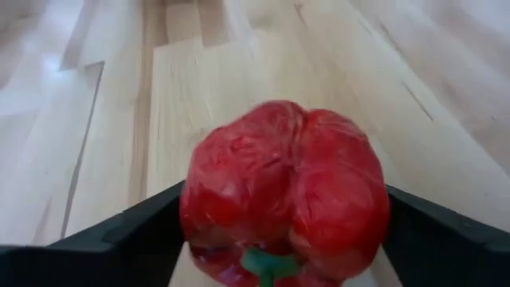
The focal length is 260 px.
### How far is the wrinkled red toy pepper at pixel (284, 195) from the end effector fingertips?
42 millimeters

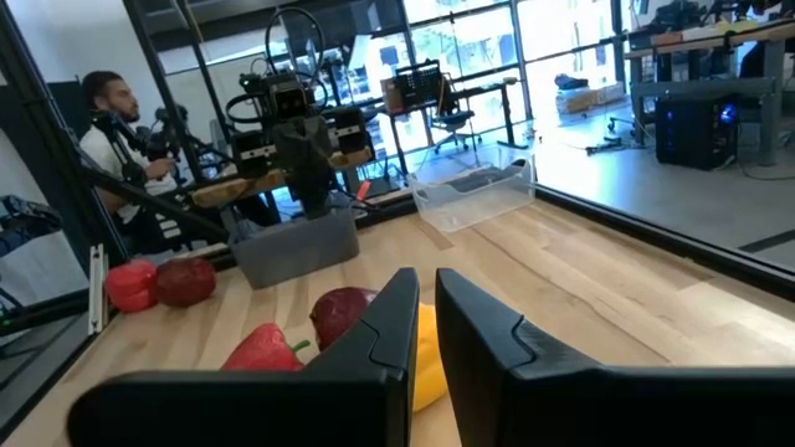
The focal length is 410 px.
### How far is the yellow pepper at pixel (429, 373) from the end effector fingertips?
224 millimeters

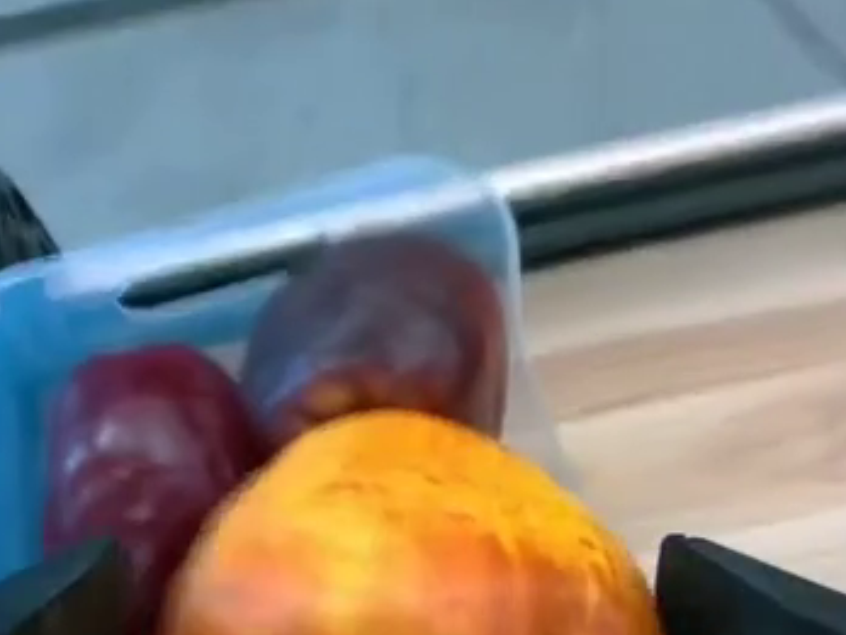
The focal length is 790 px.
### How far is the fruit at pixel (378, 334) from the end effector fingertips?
48 millimeters

